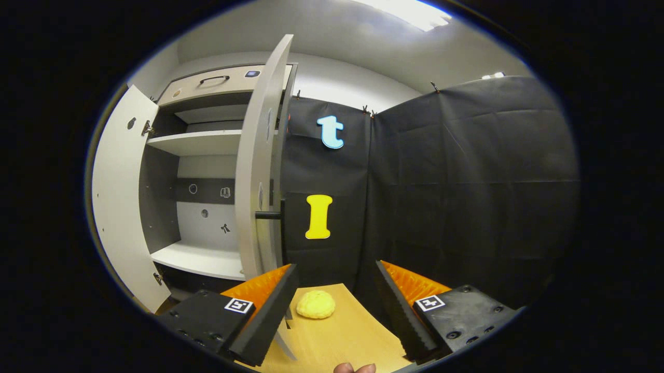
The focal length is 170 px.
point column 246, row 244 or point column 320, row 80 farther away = point column 320, row 80
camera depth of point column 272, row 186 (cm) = 37.6
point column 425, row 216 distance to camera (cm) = 74.7
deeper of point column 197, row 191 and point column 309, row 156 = point column 309, row 156
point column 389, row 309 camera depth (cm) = 8.0
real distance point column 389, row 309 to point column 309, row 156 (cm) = 103.1
